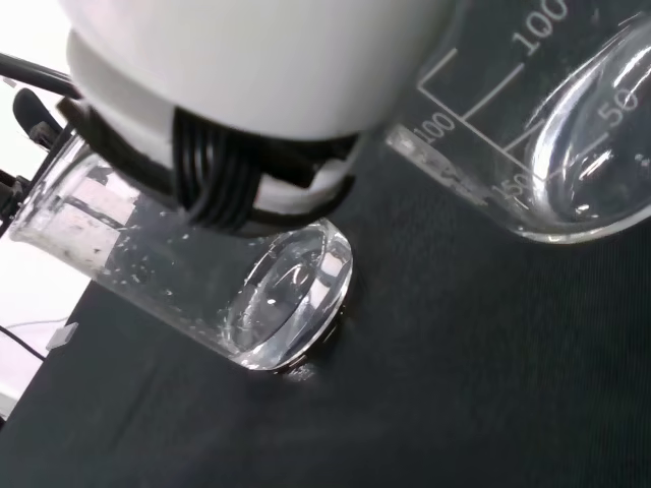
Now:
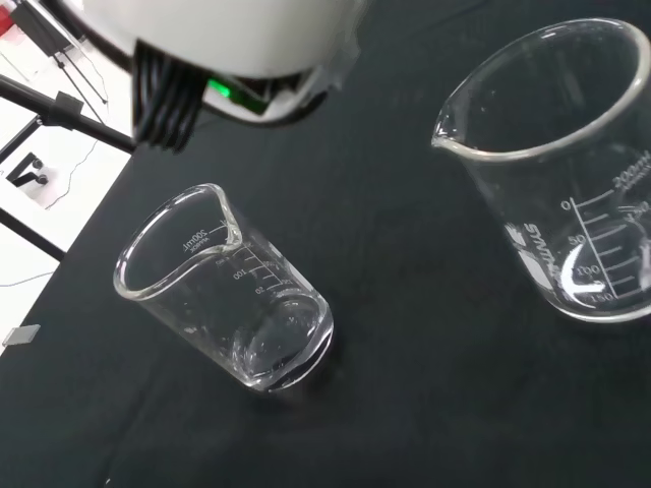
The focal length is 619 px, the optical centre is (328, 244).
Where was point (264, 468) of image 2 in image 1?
[263, 479]
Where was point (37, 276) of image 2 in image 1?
hidden
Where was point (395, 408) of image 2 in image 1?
[439, 375]
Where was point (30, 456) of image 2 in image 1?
[41, 473]
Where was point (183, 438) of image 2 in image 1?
[180, 442]
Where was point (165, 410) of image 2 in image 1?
[167, 406]
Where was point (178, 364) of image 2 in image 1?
[187, 348]
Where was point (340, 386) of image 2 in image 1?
[364, 352]
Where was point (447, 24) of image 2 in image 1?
out of view
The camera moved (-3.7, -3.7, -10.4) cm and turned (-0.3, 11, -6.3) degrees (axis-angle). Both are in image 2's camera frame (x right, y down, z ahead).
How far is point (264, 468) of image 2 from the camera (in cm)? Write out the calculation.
Match in image 1: (263, 479)
Lens distortion: small
Corrected for the turn = (263, 479) rotated by (0.3, -11, 6.3) degrees = (112, 470)
Disparity in x = 112 − 264 = -152 px
Pixels from centre = 112 − 328 = -216 px
Depth = (focal length × move right − pixels from centre × move ahead) ÷ disparity = (619 × (-3.7) − (-216) × (-10.4)) ÷ (-152) = (-2290.3 − 2246.4) ÷ (-152) = -4536.7 ÷ (-152) = 29.8 cm
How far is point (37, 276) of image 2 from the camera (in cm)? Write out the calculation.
Match in image 1: hidden, so can't triangulate
Depth ≈ 152.4 cm
